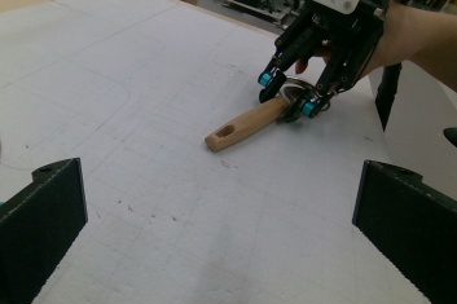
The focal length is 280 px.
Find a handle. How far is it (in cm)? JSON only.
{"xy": [263, 114], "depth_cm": 28.3}
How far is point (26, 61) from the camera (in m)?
0.29
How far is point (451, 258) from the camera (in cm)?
6.3
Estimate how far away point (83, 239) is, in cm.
16.8
